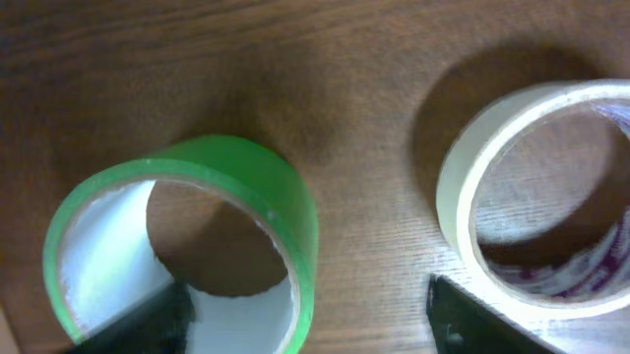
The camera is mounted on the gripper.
> With the origin at the green-rimmed tape roll at <103, 269> and x increasing to the right in the image, is the cream-coloured paper tape roll at <583, 289>'s x coordinate positive or negative?
Positive
> Between the green-rimmed tape roll at <103, 269> and the cream-coloured paper tape roll at <583, 289>, which has the larger pixel column number, counting from the image's left edge: the cream-coloured paper tape roll at <583, 289> or the green-rimmed tape roll at <103, 269>?
The cream-coloured paper tape roll
